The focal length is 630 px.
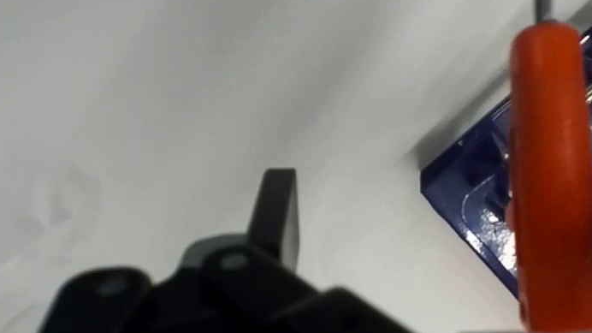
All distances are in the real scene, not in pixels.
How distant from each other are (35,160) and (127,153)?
1.80 inches

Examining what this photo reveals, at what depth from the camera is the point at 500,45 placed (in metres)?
0.307

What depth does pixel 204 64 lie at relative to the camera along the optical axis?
32.5cm

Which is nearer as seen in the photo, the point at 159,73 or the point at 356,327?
the point at 356,327

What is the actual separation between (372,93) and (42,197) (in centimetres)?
18.1

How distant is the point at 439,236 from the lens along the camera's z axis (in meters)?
0.332

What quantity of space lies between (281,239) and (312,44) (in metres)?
0.207

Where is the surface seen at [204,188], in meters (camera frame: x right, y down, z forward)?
(-0.047, 0.012, 0.343)

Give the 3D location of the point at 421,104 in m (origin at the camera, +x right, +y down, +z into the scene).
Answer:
(0.065, -0.032, 0.319)

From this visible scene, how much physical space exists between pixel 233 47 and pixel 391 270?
0.145 metres

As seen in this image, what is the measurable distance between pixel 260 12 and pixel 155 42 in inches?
2.14

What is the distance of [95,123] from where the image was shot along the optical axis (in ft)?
1.106

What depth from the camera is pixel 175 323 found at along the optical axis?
0.103 metres

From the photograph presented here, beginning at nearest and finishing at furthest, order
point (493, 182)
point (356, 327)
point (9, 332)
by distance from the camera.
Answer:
point (356, 327) → point (493, 182) → point (9, 332)

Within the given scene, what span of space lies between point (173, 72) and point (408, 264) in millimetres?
159

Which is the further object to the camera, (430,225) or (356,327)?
(430,225)

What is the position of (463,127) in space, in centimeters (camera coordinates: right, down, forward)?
(8.8, -2.1, 32.1)

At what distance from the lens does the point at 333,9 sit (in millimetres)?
312

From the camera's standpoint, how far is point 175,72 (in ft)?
1.073

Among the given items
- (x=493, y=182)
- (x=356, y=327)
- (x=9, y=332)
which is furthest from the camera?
(x=9, y=332)

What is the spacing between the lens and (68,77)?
32.9cm

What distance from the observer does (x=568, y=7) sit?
300mm
